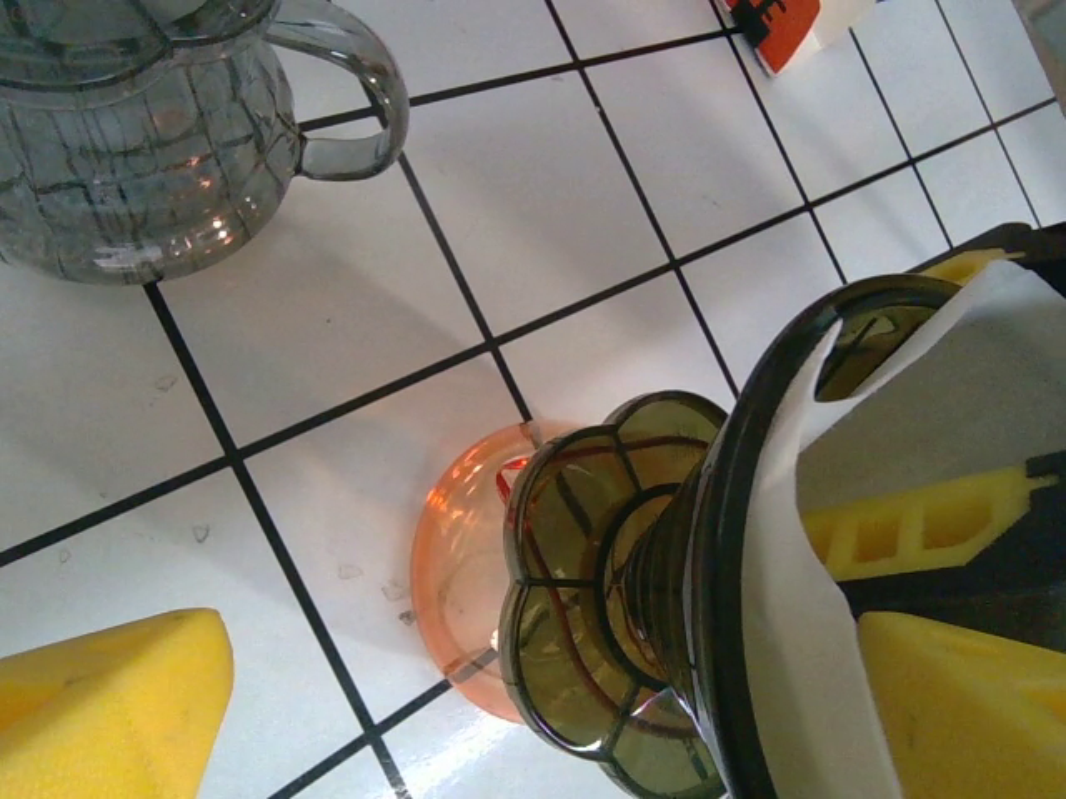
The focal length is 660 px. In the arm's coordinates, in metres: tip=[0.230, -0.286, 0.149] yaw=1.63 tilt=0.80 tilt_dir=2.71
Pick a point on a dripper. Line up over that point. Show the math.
Dripper: pixel (608, 583)
Spot straight below the gripper: (351, 591)
Offset right in the image ≈ 0.042 m
Offset up in the image ≈ 0.006 m
Image right, in the arm's axes = (cos(yaw), sin(yaw)) = (cos(1.63), sin(1.63)) = (-0.059, 0.998)
Image up, in the arm's axes = (-sin(yaw), cos(yaw)) = (-0.998, -0.059)
Move = offset right × image right + offset up × image up = 0.042 × (-0.059, 0.998) + 0.006 × (-0.998, -0.059) = (-0.008, 0.042) m
New position = tip + move = (0.230, -0.286) + (-0.008, 0.042) = (0.222, -0.244) m
Distance to move = √((-0.008)² + 0.042²) = 0.043 m
Lined up already (within 0.02 m)? 0.043 ≥ 0.02, so no
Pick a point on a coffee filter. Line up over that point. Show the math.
Coffee filter: pixel (800, 550)
Spot straight below the gripper: (351, 591)
Offset right in the image ≈ 0.019 m
Offset up in the image ≈ 0.013 m
Image right, in the arm's axes = (cos(yaw), sin(yaw)) = (cos(1.63), sin(1.63)) = (-0.059, 0.998)
Image up, in the arm's axes = (-sin(yaw), cos(yaw)) = (-0.998, -0.059)
Move = offset right × image right + offset up × image up = 0.019 × (-0.059, 0.998) + 0.013 × (-0.998, -0.059) = (-0.014, 0.018) m
New position = tip + move = (0.230, -0.286) + (-0.014, 0.018) = (0.216, -0.268) m
Distance to move = √((-0.014)² + 0.018²) = 0.023 m
Lined up already (within 0.02 m)? 0.023 ≥ 0.02, so no
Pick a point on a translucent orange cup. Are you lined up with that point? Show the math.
Translucent orange cup: pixel (458, 566)
Spot straight below the gripper: (351, 591)
Offset right in the image ≈ 0.036 m
Offset up in the image ≈ 0.008 m
Image right, in the arm's axes = (cos(yaw), sin(yaw)) = (cos(1.63), sin(1.63)) = (-0.059, 0.998)
Image up, in the arm's axes = (-sin(yaw), cos(yaw)) = (-0.998, -0.059)
Move = offset right × image right + offset up × image up = 0.036 × (-0.059, 0.998) + 0.008 × (-0.998, -0.059) = (-0.010, 0.035) m
New position = tip + move = (0.230, -0.286) + (-0.010, 0.035) = (0.220, -0.251) m
Distance to move = √((-0.010)² + 0.035²) = 0.036 m
Lined up (within 0.02 m)? 0.036 ≥ 0.02, so no
